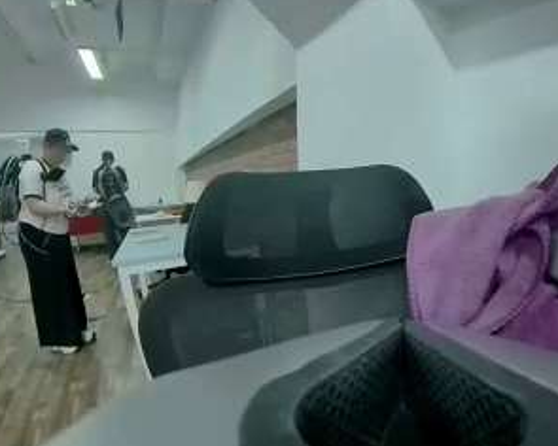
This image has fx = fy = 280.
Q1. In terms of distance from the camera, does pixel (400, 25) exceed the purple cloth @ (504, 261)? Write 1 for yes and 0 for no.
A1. 1

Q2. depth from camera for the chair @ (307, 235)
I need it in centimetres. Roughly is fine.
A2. 45

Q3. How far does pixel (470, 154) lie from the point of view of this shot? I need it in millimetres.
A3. 489

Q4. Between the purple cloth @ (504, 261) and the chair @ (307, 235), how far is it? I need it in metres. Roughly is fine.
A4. 0.35

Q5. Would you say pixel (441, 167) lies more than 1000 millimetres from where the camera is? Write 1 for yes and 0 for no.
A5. 0

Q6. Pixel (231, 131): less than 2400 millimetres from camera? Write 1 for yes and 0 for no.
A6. 1

